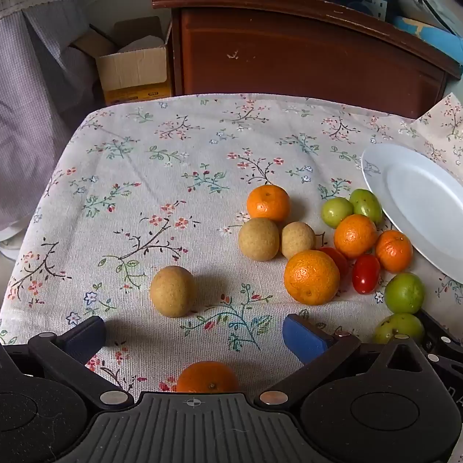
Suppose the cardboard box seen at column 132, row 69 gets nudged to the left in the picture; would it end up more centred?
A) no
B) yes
A) no
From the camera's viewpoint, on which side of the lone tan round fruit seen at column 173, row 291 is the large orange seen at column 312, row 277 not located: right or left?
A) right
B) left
B) left
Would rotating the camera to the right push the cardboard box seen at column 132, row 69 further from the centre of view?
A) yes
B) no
A) yes
